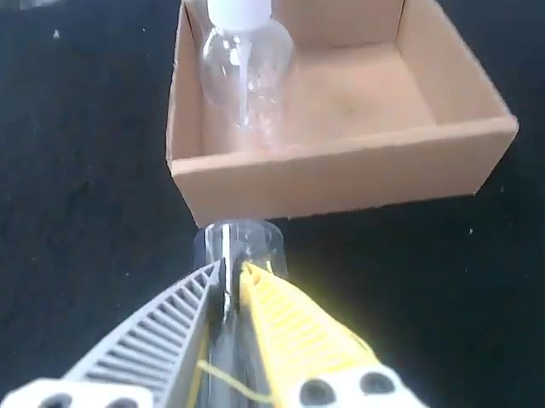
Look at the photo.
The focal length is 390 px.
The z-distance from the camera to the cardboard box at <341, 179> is 184 mm.
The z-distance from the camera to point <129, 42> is 325 mm.
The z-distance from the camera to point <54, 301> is 200 mm.
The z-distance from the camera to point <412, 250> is 193 mm.
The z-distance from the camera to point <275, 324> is 103 mm.
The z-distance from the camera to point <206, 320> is 112 mm.
